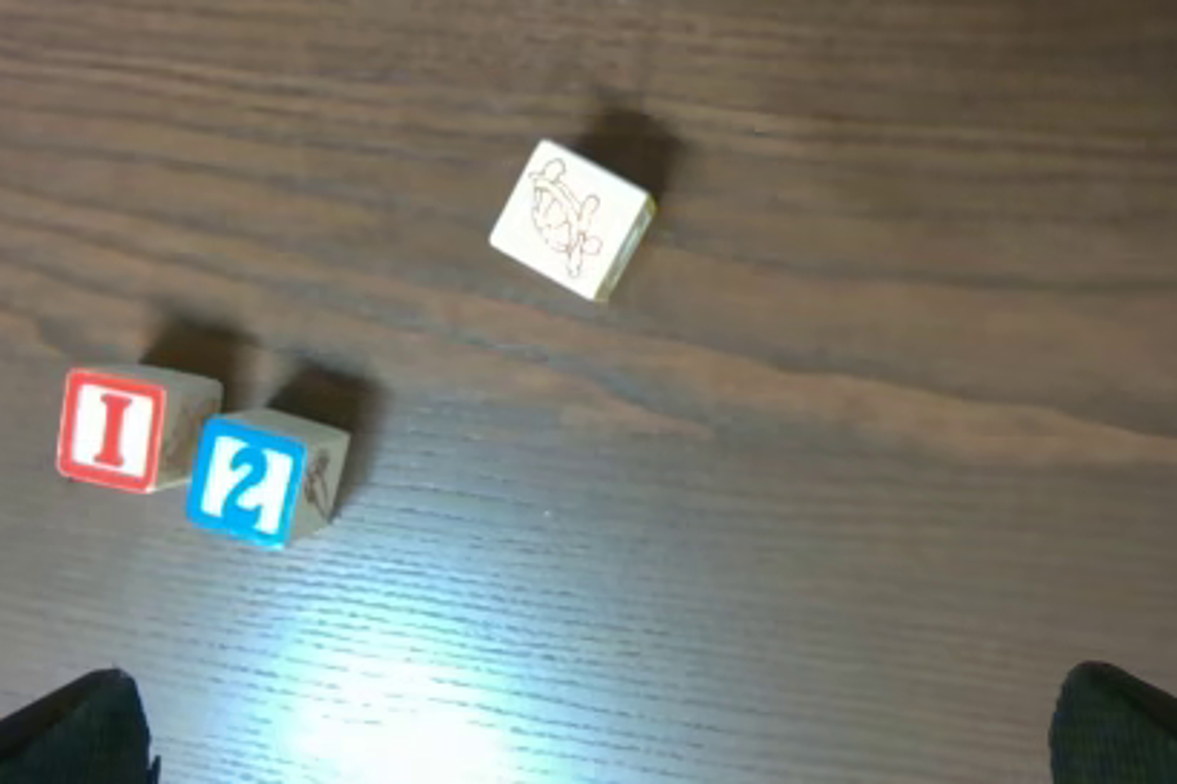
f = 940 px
For a 10 millimetres opening, is the white block near (578, 213) narrow enough?
No.
Guess how far the white block near (578, 213) is from the lens. Measure in mm.
229 millimetres.
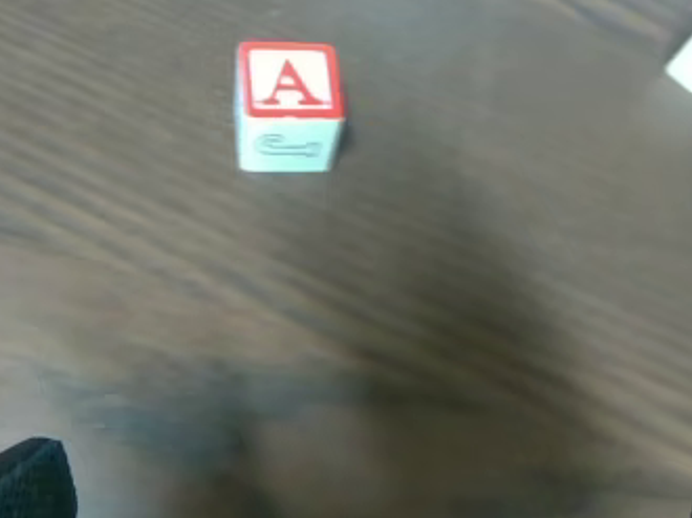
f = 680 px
Guess how far the white block near (286, 80) is from the lens. Measure in mm.
209 millimetres.
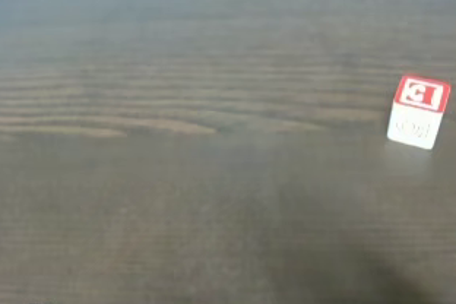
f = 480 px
Guess how far the white block near (421, 98) is from the lens. Measure in mm.
286 millimetres.
